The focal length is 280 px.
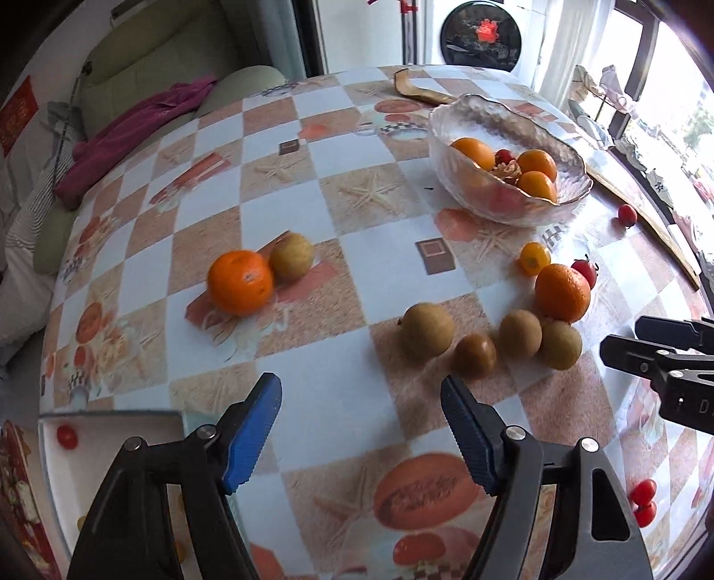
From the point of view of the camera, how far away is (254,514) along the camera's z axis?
106 mm

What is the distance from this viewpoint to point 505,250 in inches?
6.34

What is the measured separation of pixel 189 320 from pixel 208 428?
11.4cm

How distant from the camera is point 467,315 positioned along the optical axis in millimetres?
145

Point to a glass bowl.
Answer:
(469, 120)

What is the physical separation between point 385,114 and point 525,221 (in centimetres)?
19.2

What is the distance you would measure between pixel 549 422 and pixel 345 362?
11.9 cm

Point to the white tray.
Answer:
(112, 441)

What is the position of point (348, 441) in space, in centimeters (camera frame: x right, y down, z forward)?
(-0.5, 6.6, 12.2)

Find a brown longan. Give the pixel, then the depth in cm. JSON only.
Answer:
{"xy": [290, 256], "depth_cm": 14.3}

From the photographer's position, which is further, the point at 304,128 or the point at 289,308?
the point at 304,128

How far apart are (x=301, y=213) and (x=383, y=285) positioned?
0.265 feet

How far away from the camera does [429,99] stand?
0.25m

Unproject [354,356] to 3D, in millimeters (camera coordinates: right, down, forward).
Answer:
(-2, 26, 140)

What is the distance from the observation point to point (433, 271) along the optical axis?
15.8cm

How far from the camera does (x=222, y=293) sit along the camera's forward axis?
0.13m

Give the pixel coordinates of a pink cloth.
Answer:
[133, 120]

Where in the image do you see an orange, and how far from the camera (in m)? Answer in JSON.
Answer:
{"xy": [240, 282], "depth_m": 0.131}

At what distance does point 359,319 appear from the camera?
0.487 feet

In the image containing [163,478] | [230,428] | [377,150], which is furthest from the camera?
[377,150]

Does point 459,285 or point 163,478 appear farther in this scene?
point 459,285

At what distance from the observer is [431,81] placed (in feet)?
0.91
